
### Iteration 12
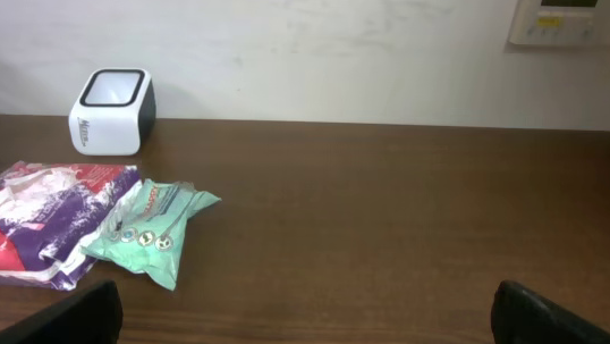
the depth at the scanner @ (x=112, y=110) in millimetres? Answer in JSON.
{"result_mm": 479}
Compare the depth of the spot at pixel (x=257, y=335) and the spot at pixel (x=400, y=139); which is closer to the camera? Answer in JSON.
{"result": "spot at pixel (x=257, y=335)"}
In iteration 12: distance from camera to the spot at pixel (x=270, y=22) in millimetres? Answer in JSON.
{"result_mm": 545}

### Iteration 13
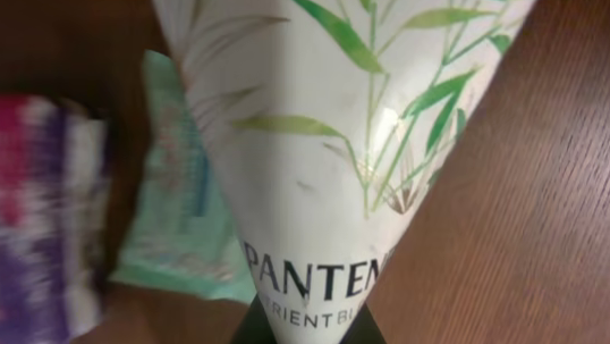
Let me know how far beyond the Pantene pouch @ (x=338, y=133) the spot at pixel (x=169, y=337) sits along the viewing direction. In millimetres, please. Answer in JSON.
{"result_mm": 177}
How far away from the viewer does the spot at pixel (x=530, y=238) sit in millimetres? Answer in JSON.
{"result_mm": 194}
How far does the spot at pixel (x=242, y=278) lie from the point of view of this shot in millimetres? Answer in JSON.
{"result_mm": 184}

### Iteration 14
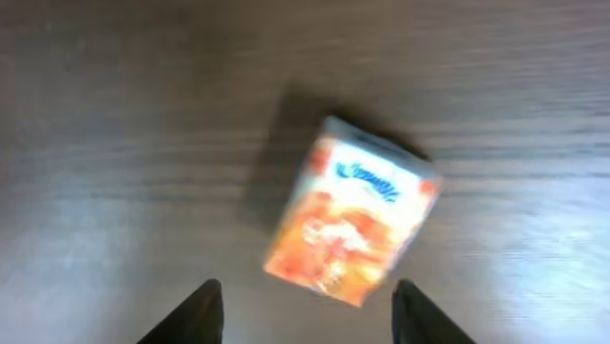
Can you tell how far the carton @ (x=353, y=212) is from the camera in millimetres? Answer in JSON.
{"result_mm": 152}

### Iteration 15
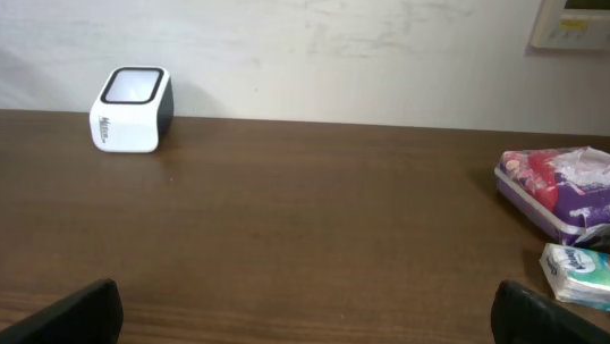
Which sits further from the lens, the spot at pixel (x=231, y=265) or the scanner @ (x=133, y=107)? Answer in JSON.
{"result": "scanner @ (x=133, y=107)"}
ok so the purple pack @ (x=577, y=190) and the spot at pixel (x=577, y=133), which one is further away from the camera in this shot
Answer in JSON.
{"result": "spot at pixel (x=577, y=133)"}
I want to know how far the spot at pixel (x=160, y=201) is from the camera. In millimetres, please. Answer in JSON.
{"result_mm": 413}

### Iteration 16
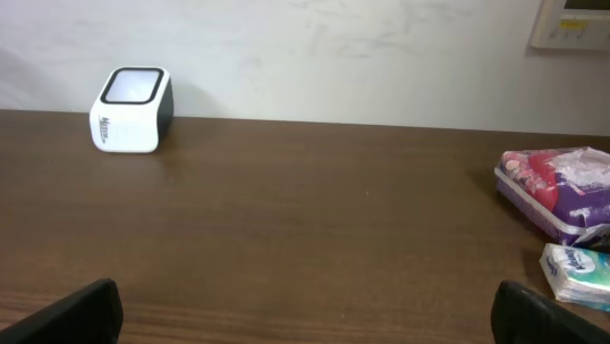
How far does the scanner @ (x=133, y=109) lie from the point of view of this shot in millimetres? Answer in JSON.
{"result_mm": 485}
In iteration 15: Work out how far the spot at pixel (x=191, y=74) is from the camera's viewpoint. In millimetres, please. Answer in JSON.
{"result_mm": 591}
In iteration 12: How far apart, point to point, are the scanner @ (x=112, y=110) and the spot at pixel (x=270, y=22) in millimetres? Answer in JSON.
{"result_mm": 256}
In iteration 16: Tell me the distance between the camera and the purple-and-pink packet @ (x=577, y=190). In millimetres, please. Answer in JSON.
{"result_mm": 354}
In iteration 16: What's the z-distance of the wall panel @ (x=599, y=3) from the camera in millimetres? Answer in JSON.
{"result_mm": 510}
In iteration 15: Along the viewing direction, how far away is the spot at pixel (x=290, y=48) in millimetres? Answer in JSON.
{"result_mm": 566}
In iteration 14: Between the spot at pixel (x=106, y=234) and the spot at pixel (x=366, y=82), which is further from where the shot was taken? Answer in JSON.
{"result": "spot at pixel (x=106, y=234)"}
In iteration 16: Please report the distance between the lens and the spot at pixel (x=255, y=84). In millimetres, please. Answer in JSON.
{"result_mm": 597}
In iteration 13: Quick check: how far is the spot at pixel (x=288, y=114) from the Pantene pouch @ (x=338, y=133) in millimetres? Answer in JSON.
{"result_mm": 8}
